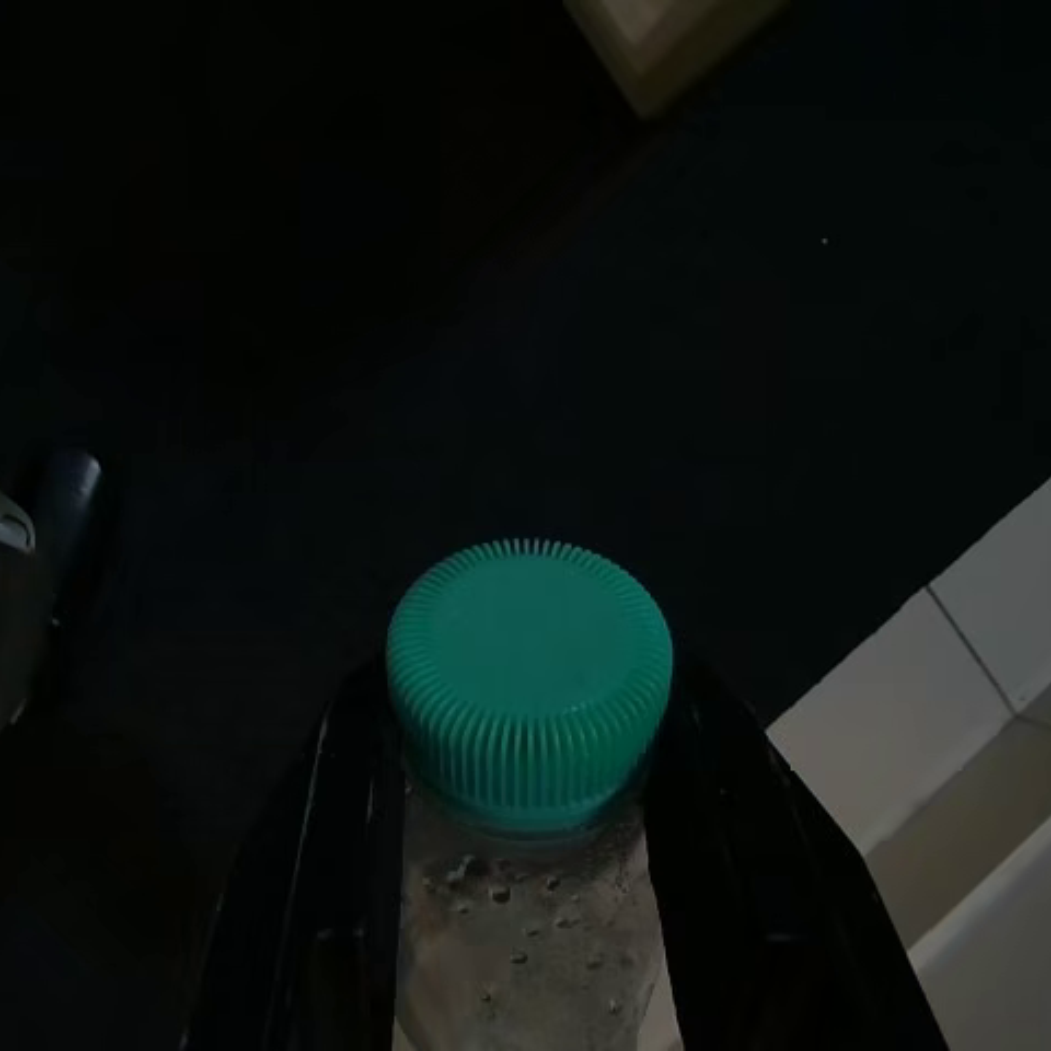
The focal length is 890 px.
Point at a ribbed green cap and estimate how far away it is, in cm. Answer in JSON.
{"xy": [530, 651], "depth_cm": 8.3}
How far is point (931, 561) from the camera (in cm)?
64.5
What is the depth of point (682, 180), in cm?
58.7
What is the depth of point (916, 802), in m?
0.66
